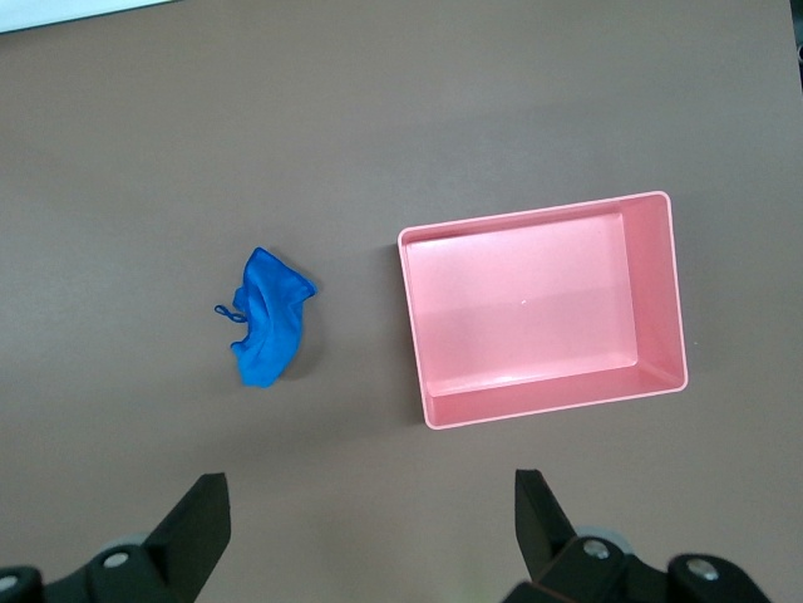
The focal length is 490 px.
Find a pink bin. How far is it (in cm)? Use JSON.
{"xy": [545, 310], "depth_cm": 67.1}
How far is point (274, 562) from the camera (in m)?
0.71
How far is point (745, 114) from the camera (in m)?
0.65
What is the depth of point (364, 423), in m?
0.69
